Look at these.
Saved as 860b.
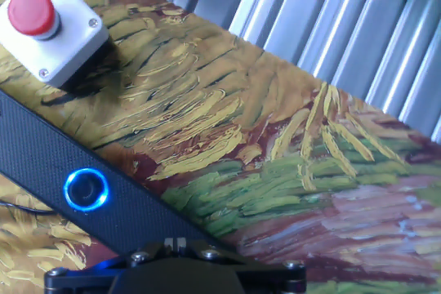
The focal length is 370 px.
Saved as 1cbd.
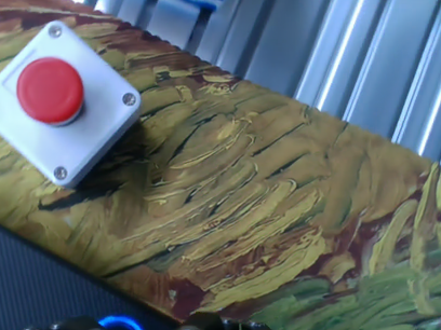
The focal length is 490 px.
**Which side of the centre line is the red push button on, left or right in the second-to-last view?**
left

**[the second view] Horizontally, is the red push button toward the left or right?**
left

